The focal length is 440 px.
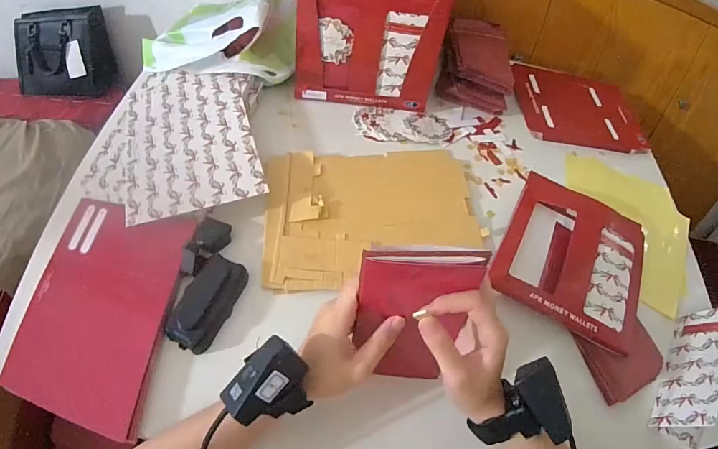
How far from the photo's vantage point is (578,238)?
1.666ft

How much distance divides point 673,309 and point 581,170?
0.862ft

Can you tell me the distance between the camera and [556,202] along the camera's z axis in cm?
55.7

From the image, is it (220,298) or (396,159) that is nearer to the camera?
(220,298)

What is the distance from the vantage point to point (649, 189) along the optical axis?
2.004ft

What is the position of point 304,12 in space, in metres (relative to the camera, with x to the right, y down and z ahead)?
(-0.074, -0.275, 0.525)

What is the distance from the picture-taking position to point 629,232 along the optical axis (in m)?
0.53

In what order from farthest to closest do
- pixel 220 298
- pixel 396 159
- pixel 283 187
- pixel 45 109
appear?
pixel 45 109 > pixel 396 159 > pixel 283 187 > pixel 220 298

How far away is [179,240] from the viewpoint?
1.530 ft

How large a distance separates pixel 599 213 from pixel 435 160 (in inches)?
9.62

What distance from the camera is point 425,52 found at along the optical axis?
1.850 ft

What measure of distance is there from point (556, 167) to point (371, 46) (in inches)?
12.96

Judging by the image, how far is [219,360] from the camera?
0.41 meters

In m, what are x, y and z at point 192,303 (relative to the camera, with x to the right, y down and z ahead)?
(-0.171, 0.082, 0.424)

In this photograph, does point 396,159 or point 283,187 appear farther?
point 396,159

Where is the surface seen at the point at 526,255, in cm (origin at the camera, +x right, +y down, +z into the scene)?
(19.6, 3.8, 49.1)

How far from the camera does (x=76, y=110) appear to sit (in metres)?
0.80

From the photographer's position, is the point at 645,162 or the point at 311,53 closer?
the point at 311,53

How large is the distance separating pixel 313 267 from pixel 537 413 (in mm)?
275

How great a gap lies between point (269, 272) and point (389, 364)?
18.3 centimetres

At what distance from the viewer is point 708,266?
0.93 meters

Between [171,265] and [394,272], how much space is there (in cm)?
24.8

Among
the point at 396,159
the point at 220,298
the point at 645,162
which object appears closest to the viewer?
the point at 220,298
